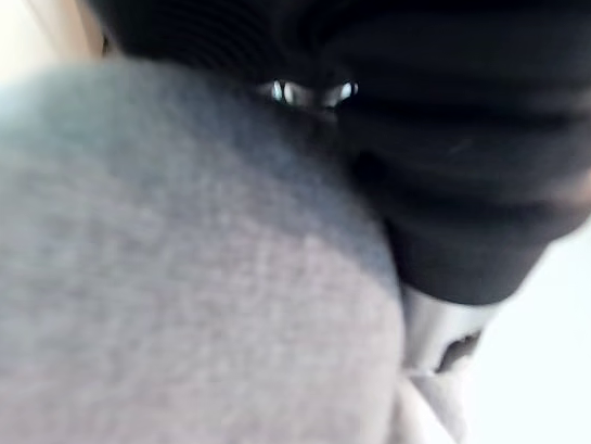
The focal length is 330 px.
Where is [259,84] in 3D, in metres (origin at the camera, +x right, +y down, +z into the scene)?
(-0.007, -0.028, 0.067)

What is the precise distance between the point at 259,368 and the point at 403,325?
0.038m

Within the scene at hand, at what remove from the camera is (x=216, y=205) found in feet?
0.200

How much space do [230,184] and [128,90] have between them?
2.3cm

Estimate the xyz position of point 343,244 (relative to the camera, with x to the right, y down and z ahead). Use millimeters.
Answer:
(10, 5, 69)

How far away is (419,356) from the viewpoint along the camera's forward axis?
0.082m

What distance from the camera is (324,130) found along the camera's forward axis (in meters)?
0.070

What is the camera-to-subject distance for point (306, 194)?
0.067m

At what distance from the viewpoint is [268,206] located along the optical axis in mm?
64

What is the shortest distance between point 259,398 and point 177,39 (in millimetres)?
69

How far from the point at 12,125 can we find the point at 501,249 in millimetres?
85

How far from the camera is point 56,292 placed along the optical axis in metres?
0.051

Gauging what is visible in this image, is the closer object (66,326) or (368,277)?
(66,326)

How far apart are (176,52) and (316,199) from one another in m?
0.039

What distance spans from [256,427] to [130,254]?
0.040m

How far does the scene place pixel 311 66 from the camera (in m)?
0.064

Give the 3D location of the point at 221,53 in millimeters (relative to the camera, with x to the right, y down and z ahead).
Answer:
(-14, -32, 64)

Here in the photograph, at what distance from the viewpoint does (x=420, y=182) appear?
0.197 ft

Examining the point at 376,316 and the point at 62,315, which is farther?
the point at 376,316

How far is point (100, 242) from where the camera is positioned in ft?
0.177

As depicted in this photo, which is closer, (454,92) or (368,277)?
(454,92)
